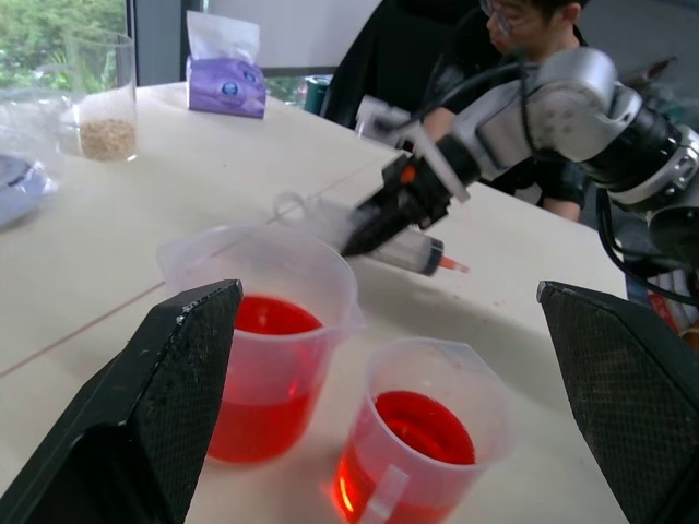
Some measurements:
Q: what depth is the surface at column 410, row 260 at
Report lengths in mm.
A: 389 mm
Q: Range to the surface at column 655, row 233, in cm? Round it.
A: 32 cm
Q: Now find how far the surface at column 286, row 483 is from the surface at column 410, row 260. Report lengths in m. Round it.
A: 0.22 m
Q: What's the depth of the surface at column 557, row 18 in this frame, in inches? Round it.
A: 32 in
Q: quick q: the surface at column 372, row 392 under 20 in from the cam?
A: Yes
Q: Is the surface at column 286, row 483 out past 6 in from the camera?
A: Yes
